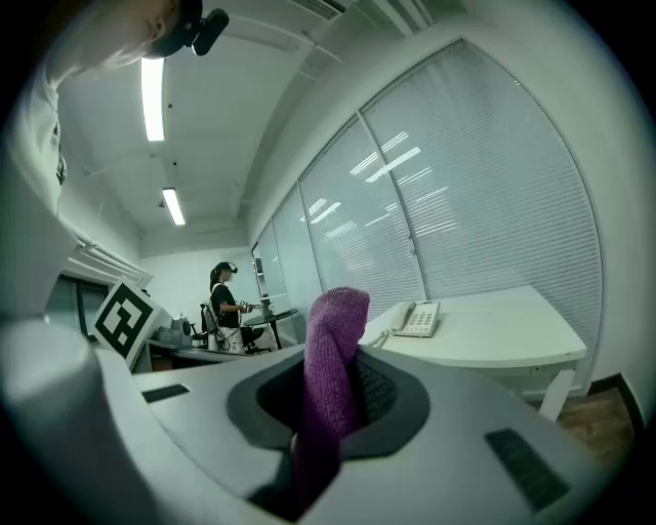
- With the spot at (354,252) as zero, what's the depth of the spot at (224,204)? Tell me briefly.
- 7.0 ft farther.
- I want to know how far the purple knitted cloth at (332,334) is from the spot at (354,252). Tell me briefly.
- Roughly 4.2 ft.
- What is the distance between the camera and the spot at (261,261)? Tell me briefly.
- 11.8 ft or so.
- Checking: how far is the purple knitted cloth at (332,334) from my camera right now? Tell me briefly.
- About 0.3 ft from the camera.
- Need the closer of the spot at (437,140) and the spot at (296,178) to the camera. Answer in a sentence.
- The nearer one is the spot at (437,140).
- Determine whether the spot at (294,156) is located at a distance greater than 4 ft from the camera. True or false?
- true
